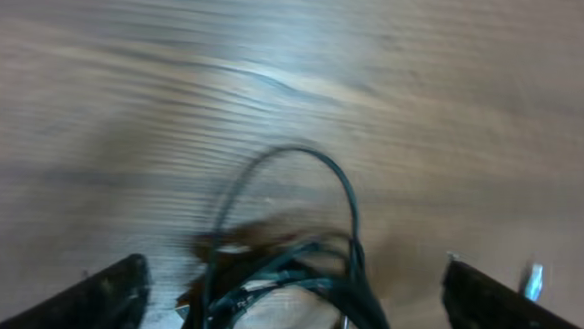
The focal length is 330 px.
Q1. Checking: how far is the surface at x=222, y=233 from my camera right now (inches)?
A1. 8.3 inches.

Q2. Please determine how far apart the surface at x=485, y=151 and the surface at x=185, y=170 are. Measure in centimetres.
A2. 22.4 centimetres.

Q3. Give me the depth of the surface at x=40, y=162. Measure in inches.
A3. 7.0 inches.

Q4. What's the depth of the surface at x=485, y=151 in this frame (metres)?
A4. 0.251 metres.

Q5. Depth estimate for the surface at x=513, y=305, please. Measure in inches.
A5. 2.6 inches.

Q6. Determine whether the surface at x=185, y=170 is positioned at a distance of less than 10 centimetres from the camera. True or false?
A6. False.

